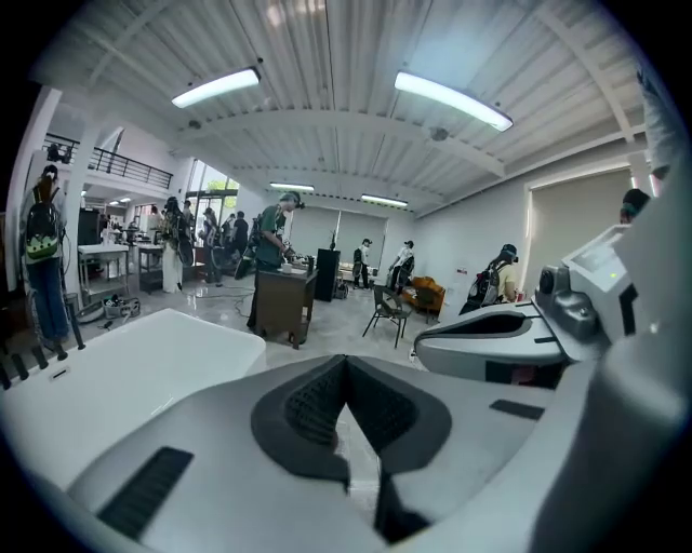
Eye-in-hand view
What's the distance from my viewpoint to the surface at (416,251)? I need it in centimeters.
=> About 503 cm
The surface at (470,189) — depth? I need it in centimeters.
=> About 263 cm
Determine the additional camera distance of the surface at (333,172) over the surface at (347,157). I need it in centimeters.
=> About 72 cm
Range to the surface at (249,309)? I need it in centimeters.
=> About 223 cm
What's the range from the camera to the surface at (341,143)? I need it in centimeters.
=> About 236 cm
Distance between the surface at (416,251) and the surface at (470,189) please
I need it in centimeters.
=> About 260 cm
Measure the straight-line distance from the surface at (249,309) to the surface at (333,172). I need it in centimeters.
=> About 347 cm
